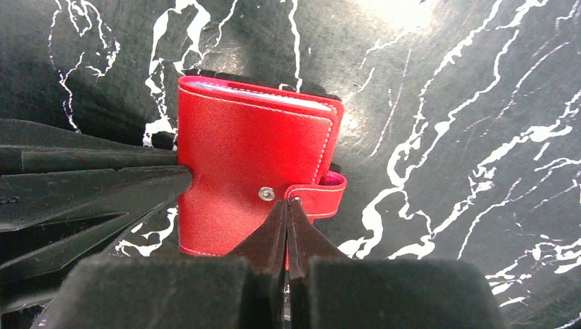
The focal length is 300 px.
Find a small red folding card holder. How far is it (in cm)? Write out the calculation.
Pixel: (259, 131)
Edge pixels: (186, 165), (329, 165)
Span in pixels = 329 - 186 = 143 px
Real span ~ 7.4 cm
Depth = focal length * real span / span in pixels = 300 * 7.4 / 143 = 15.5 cm
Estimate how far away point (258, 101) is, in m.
0.134
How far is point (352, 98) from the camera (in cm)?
14.9
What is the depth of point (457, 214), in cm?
19.1
